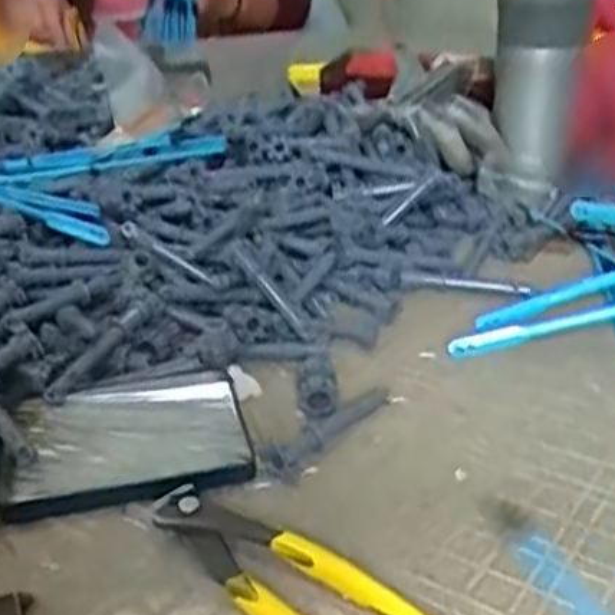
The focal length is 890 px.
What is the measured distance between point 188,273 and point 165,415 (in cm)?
12.4

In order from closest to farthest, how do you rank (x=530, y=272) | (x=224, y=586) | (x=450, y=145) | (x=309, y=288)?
(x=224, y=586) < (x=309, y=288) < (x=530, y=272) < (x=450, y=145)

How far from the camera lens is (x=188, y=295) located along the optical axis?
56.7cm

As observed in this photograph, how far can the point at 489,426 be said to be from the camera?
48.8 centimetres

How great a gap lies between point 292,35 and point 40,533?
1.283 m

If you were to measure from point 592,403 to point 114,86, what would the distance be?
480 millimetres

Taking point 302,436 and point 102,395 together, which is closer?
point 302,436

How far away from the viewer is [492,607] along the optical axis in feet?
1.222

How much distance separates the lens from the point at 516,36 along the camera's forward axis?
0.724 m

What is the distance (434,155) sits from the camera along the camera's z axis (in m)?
0.684

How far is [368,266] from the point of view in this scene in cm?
62.1

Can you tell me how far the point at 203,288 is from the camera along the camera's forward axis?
23.17 inches

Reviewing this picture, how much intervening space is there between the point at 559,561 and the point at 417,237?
313 mm

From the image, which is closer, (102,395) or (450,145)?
(102,395)

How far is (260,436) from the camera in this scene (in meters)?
0.480

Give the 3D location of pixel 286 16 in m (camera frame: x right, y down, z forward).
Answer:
(-0.036, -0.494, 1.531)

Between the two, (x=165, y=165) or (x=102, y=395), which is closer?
(x=102, y=395)

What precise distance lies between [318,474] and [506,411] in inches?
4.65

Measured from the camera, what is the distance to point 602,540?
0.404m

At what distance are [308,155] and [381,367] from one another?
22.5 cm

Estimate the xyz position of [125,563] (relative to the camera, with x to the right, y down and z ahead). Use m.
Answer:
(-0.082, 0.116, 0.398)

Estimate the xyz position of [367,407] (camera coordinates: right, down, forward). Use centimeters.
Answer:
(3.3, 5.6, 49.7)

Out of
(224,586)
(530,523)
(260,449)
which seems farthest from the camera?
(260,449)
